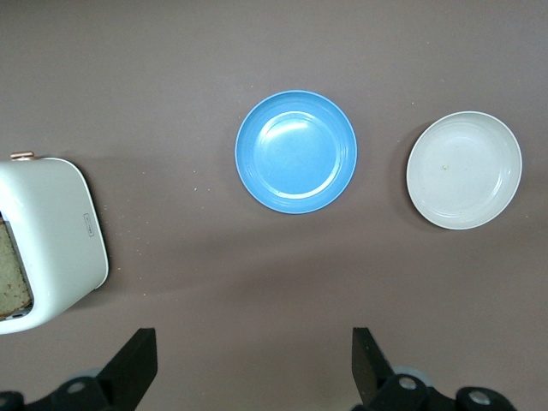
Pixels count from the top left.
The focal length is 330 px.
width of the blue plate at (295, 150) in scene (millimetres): 197
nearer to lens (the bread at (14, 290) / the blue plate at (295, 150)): bread
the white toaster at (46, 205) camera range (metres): 0.441
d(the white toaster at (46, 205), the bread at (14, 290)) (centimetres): 11.2
